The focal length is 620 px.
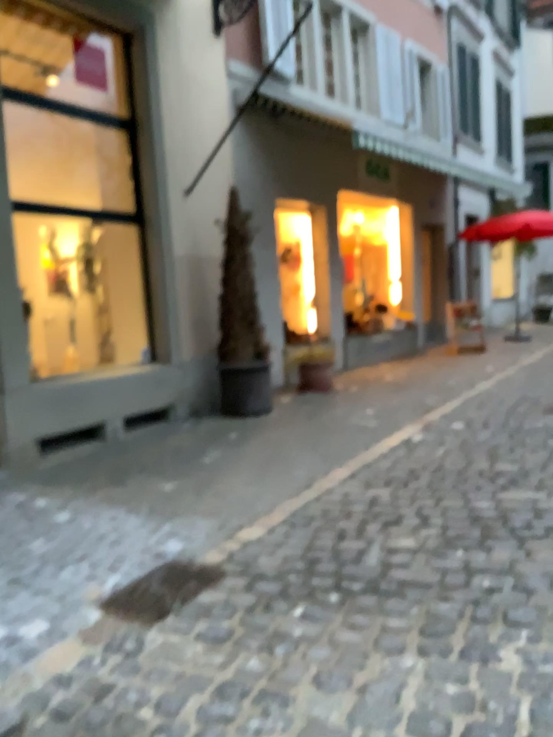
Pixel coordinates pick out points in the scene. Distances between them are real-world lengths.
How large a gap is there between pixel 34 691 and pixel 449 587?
163 cm

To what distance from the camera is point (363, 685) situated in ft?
6.59

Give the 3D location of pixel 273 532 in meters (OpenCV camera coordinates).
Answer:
(-0.01, 0.94, 3.37)

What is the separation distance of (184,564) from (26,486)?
172 cm

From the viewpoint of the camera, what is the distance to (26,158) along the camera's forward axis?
4.75 meters

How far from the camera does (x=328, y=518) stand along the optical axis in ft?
11.5

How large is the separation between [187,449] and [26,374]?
4.47ft

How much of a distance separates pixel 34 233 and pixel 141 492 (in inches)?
90.8

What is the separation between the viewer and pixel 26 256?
15.6ft

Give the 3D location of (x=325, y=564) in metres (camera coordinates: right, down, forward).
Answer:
(0.24, 0.97, 2.93)

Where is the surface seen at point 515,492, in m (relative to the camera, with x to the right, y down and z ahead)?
(1.36, 0.75, 3.50)

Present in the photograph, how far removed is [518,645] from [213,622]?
45.5 inches

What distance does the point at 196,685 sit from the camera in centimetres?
211

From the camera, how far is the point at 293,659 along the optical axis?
86.7 inches

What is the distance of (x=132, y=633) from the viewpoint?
8.05ft

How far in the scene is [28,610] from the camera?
106 inches

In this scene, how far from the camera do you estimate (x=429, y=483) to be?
3855 mm

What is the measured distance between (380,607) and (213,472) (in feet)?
6.85
